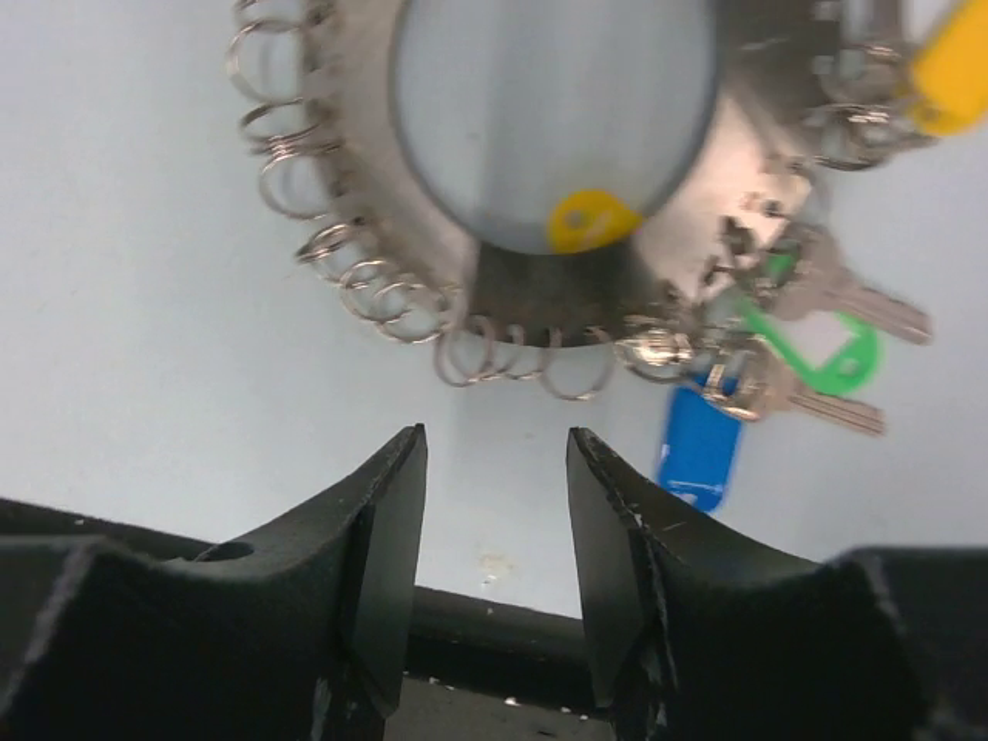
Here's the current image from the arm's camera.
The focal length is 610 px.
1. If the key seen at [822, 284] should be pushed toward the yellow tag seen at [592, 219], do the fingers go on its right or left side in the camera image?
right
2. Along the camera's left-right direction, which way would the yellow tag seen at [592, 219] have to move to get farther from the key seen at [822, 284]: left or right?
left
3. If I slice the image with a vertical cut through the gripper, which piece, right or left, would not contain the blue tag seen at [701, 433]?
left
